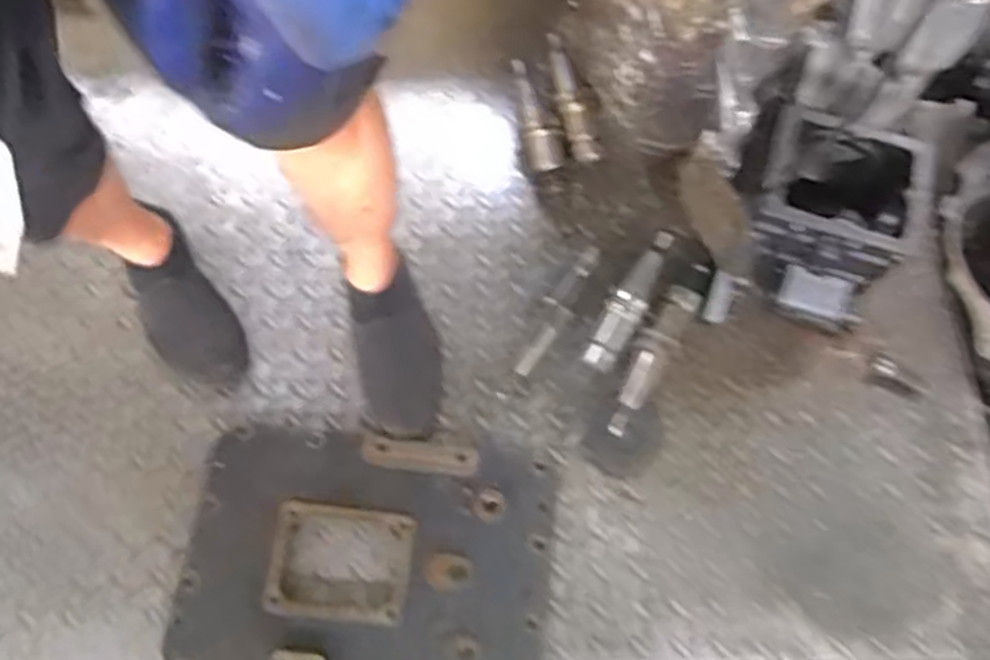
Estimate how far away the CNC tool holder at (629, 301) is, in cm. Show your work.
Endpoints: (664, 230), (594, 369)
True span ≈ 19.0 cm
Apparent span = √((664 − 594)² + (369 − 230)²) = 156 px
Focal length ≈ 870 px
Depth = focal length × true span ÷ apparent span = 870 × 19.0 ÷ 156 = 106.0 cm
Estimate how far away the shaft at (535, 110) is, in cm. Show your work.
Endpoints: (522, 60), (540, 174)
True span ≈ 15.6 cm
Apparent span = √((540 − 522)² + (174 − 60)²) = 115 px
Depth = focal length × true span ÷ apparent span = 870 × 15.6 ÷ 115 = 118.0 cm
